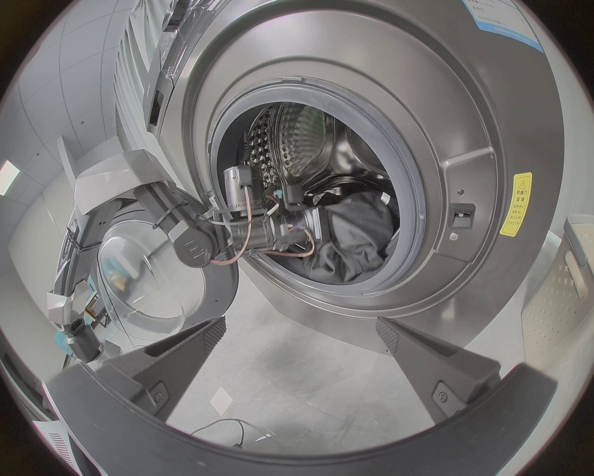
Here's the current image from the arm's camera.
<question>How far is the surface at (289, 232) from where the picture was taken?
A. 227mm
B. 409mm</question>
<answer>A</answer>
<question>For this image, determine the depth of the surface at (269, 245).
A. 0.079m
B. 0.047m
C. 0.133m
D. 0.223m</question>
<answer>D</answer>
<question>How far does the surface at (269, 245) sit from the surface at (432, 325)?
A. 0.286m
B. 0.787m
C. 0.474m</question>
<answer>A</answer>
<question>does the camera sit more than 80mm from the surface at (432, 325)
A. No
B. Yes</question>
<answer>B</answer>
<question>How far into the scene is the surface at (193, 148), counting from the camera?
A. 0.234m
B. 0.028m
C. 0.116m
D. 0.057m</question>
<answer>A</answer>
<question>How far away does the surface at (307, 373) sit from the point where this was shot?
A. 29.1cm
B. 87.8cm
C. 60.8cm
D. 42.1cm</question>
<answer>D</answer>
